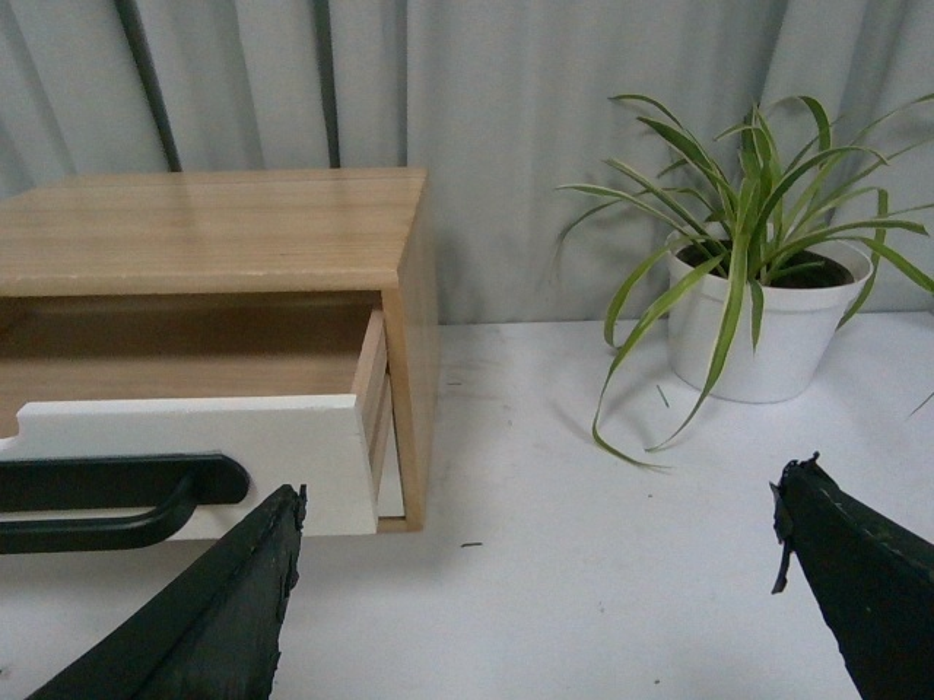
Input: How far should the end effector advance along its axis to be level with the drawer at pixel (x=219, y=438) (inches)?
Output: 4.8 in
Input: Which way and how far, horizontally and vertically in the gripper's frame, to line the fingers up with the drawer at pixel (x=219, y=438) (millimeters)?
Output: Left: 114 mm; down: 84 mm
